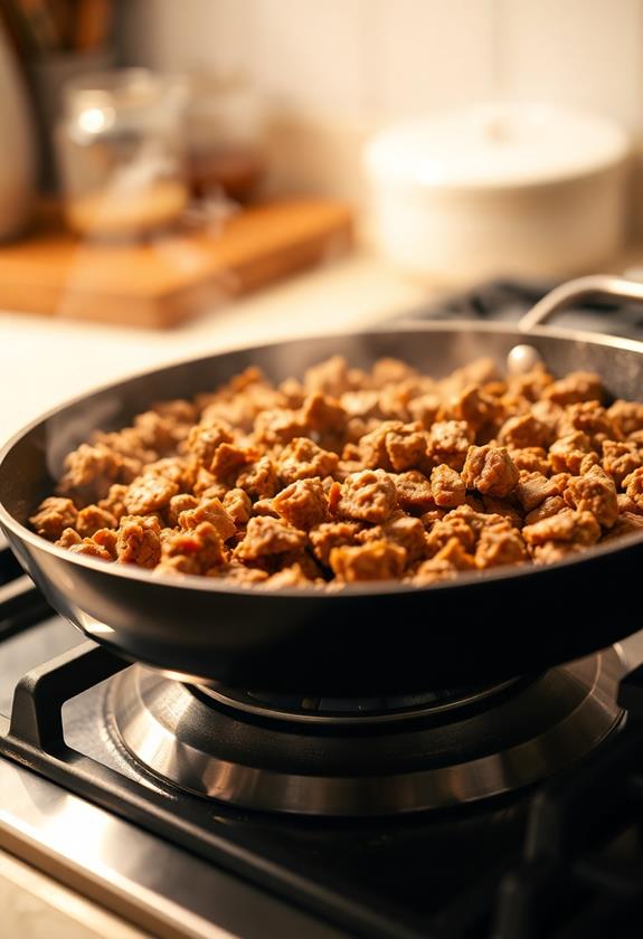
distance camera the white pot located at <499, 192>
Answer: 1.31 m
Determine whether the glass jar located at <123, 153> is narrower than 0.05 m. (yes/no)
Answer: no
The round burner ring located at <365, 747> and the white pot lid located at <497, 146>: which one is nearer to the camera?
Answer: the round burner ring
